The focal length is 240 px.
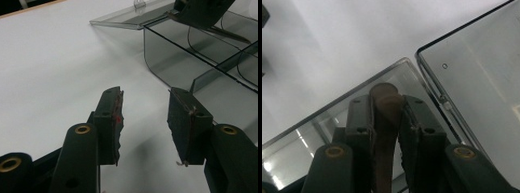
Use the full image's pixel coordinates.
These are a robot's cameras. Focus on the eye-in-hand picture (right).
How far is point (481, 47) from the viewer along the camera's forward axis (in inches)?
7.27

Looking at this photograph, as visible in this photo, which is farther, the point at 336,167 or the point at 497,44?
the point at 497,44

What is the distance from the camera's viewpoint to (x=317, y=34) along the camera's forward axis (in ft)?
0.537

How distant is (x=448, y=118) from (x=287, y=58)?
11.3 cm

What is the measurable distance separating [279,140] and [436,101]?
81 mm

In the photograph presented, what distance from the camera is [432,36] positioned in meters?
0.179

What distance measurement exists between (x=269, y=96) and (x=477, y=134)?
0.483ft

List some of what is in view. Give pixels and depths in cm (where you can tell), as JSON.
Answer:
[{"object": "brown stick", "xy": [382, 154], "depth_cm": 10.2}, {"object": "clear lid", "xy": [512, 84]}]

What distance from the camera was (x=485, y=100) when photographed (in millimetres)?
179

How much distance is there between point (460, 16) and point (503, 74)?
54 mm

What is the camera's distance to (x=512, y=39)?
7.49 inches

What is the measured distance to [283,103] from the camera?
15.2cm

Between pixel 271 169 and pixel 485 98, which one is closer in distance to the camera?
pixel 271 169

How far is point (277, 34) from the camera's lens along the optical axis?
15.8 cm

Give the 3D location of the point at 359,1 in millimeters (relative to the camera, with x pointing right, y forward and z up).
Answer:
(-23, 173, 70)

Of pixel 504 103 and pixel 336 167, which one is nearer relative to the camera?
pixel 336 167

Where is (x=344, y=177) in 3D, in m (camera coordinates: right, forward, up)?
(-0.012, 0.058, -0.021)

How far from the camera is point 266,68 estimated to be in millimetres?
154
